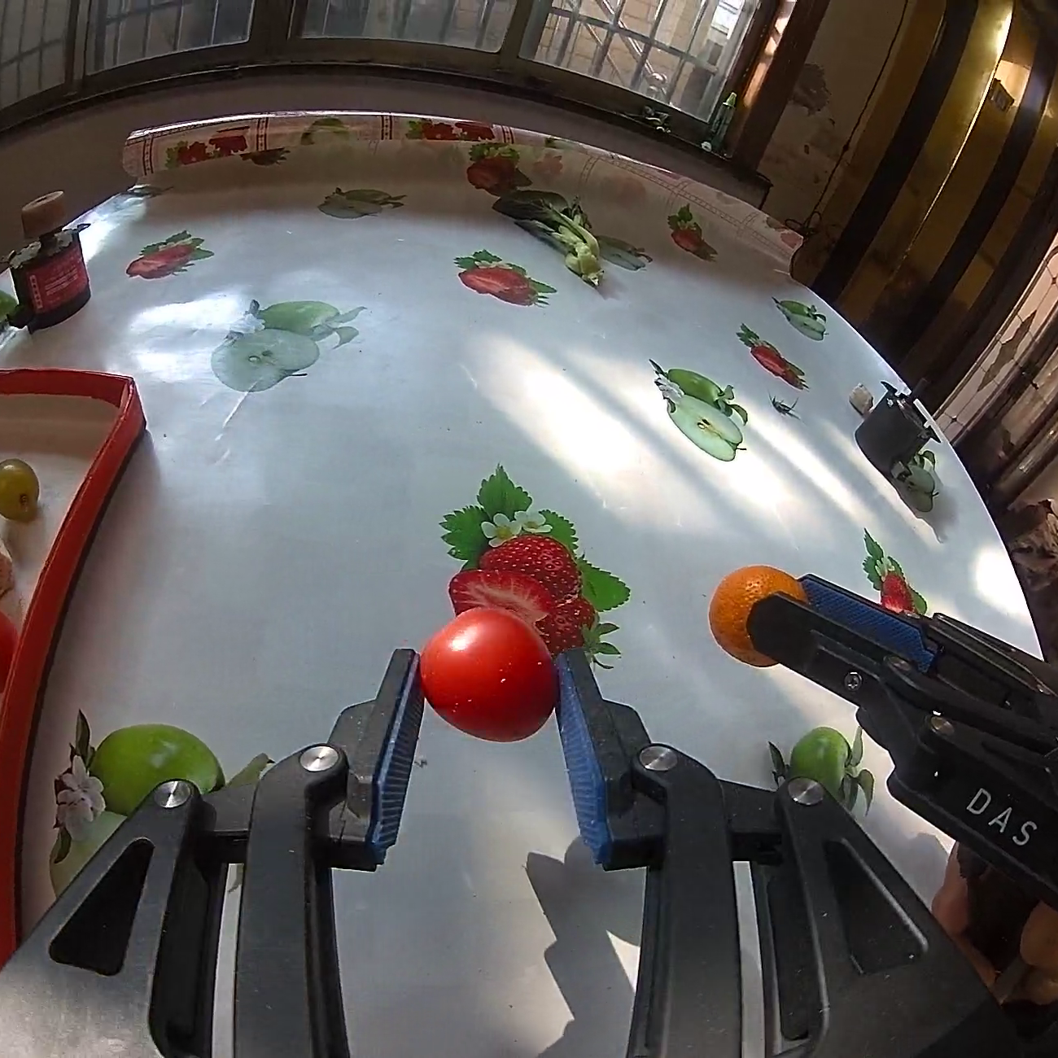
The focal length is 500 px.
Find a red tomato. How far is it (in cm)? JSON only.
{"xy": [487, 666], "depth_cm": 10.9}
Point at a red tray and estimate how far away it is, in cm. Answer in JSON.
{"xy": [62, 563], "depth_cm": 12.9}
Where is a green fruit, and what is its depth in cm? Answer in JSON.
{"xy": [134, 758], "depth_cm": 12.2}
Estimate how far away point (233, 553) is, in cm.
17.5
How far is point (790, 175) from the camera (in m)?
0.956
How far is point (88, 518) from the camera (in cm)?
14.7
